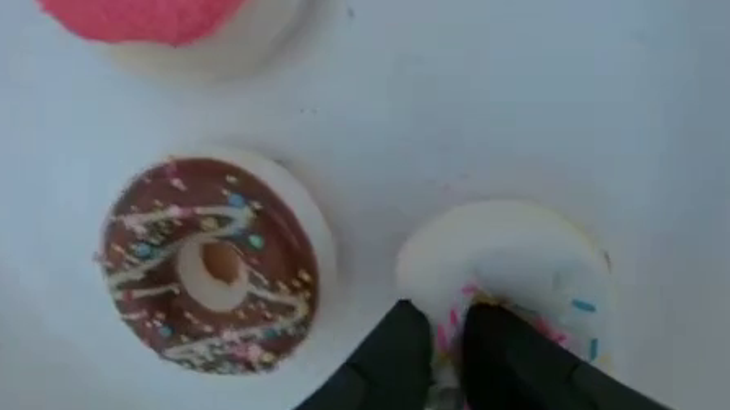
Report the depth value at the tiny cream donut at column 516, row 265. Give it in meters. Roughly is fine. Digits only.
0.10
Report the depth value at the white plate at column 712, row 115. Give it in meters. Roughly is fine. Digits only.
0.09
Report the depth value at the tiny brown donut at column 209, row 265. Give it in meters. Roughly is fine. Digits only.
0.11
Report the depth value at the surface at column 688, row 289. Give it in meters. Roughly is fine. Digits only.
0.10
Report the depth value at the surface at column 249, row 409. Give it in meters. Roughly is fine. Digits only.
0.13
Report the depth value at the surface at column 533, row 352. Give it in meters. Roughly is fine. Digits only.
0.08
